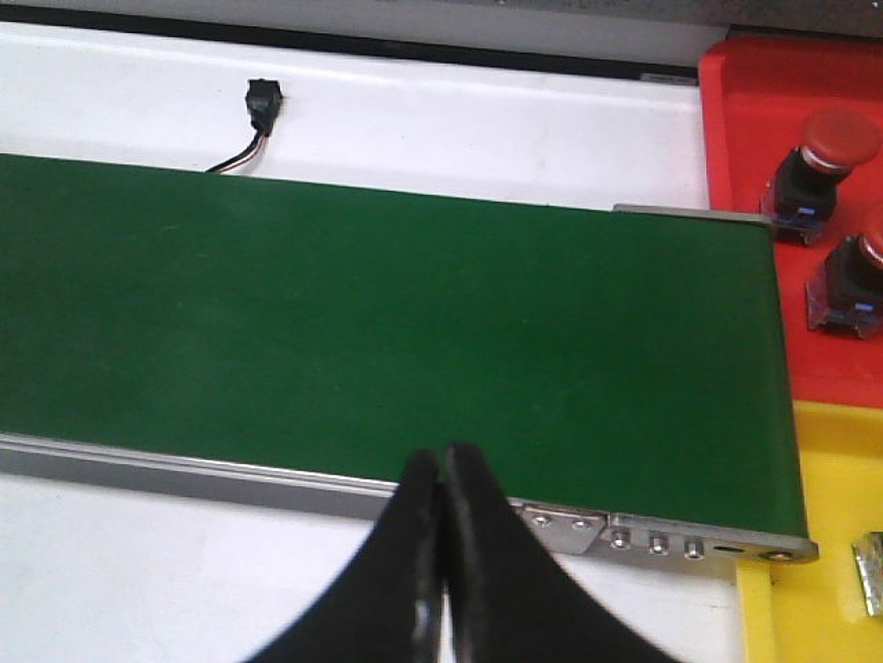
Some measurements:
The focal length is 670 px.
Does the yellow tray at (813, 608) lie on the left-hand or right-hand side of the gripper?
right
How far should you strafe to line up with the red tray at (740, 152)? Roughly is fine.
right: 19 centimetres
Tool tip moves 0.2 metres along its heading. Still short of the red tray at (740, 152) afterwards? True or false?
true
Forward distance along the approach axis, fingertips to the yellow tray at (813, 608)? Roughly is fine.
14 centimetres
